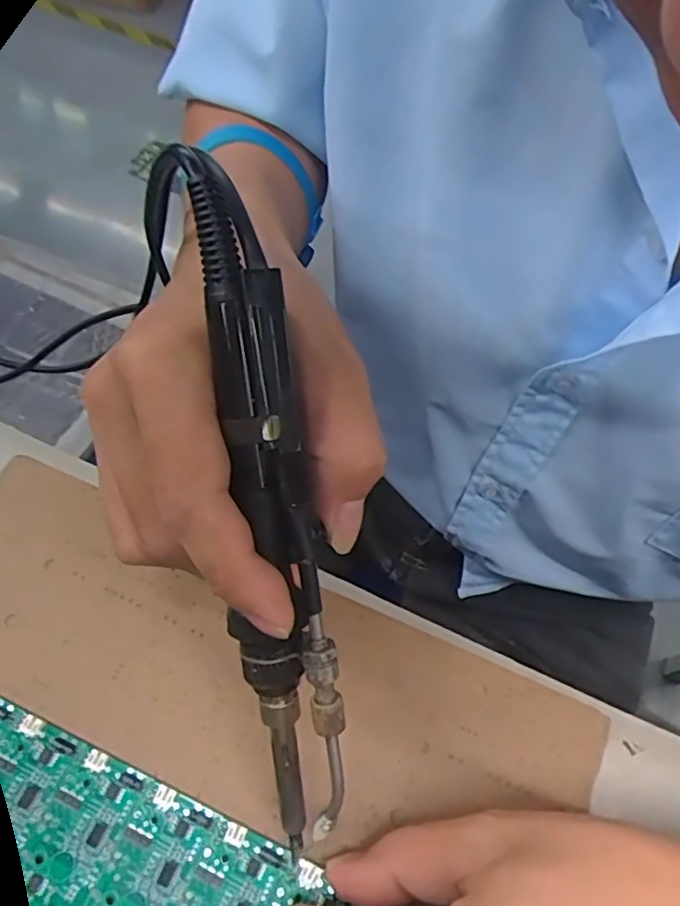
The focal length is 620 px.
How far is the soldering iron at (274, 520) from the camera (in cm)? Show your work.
Opposite edges: (163, 149), (344, 795)
Physical span across the view ≈ 19.7 cm
Apparent span = √((344 - 163)² + (795 - 149)²) = 671 px
Distance = focal length · physical span / apparent span = 620 · 19.7 / 671 = 18.2 cm
